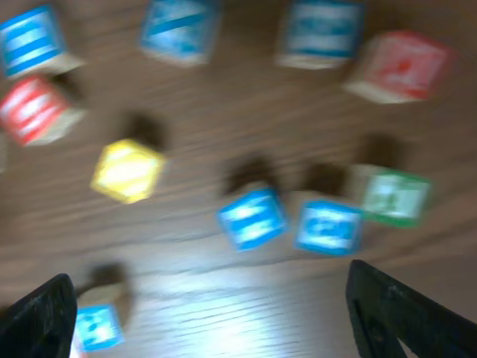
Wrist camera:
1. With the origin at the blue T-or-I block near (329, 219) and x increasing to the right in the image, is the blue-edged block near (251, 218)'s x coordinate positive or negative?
negative
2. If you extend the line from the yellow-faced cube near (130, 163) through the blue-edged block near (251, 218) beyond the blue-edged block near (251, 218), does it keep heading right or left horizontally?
right
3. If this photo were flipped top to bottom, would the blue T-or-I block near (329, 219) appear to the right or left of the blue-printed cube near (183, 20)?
right
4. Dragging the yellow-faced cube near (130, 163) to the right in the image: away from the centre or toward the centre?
toward the centre
